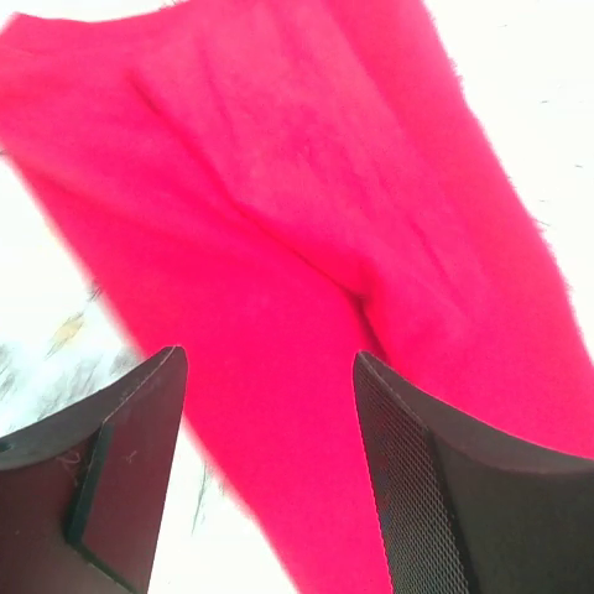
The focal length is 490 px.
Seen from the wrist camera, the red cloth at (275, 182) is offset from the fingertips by 0.3 centimetres to the right.
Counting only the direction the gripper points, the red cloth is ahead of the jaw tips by 11.0 centimetres.
